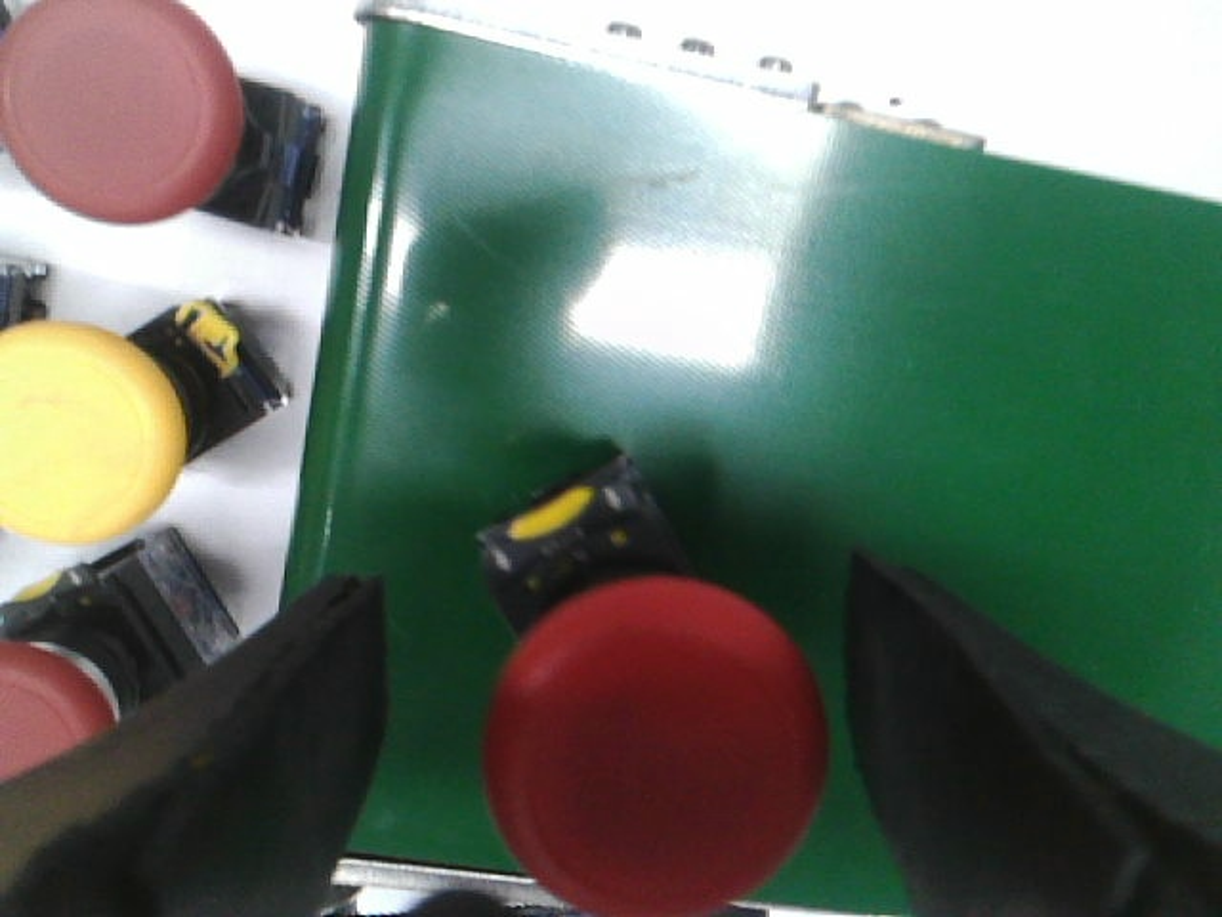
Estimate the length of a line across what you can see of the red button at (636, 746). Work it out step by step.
Actual size ~ 4.3 cm
Edges: (485, 746), (825, 746)
Apparent size = 825 - 485 = 340 px
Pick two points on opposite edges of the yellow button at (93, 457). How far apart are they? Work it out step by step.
Actual size ~ 3.6 cm
Edges: (93, 327), (93, 539)
Apparent size = 539 - 327 = 212 px
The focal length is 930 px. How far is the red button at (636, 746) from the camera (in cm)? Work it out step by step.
Distance from the camera = focal length * actual size / apparent size = 930 * 4.3 / 340 = 11.8 cm
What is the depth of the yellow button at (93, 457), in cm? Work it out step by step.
Distance from the camera = focal length * actual size / apparent size = 930 * 3.6 / 212 = 15.8 cm
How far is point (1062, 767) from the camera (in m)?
0.074
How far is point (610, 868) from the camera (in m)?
0.115
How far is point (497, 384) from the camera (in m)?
0.168
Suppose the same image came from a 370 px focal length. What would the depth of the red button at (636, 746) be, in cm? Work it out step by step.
Distance from the camera = focal length * actual size / apparent size = 370 * 4.3 / 340 = 4.7 cm
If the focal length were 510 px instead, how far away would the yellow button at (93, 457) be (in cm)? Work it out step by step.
Distance from the camera = focal length * actual size / apparent size = 510 * 3.6 / 212 = 8.7 cm
